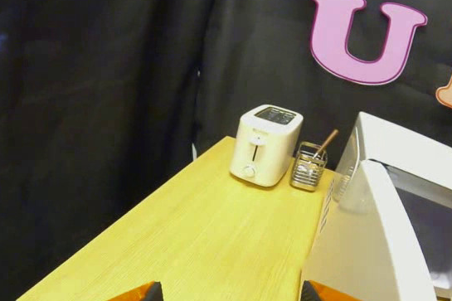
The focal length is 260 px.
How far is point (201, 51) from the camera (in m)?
0.764
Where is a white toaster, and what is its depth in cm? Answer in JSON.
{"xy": [265, 145], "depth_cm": 57.6}
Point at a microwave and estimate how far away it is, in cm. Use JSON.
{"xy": [450, 200], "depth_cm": 25.5}
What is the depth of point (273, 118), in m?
0.628
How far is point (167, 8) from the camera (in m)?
0.562
